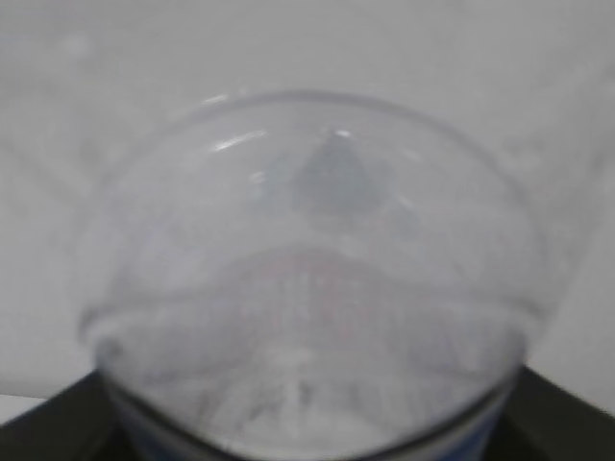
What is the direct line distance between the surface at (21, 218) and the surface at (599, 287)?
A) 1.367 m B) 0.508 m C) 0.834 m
B

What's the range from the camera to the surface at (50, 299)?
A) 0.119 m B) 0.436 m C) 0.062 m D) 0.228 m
B

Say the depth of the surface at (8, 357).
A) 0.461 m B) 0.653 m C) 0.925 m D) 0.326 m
A

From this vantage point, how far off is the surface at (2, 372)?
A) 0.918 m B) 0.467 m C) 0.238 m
B

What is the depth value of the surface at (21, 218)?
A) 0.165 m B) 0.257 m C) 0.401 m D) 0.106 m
C

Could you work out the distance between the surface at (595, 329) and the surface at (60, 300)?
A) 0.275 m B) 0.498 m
B

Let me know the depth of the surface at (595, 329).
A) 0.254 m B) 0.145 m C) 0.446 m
C

